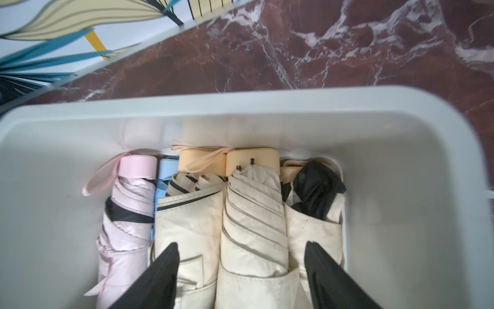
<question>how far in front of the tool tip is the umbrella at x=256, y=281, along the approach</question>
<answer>15 mm</answer>
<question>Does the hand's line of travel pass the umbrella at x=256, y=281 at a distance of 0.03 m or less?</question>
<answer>no</answer>
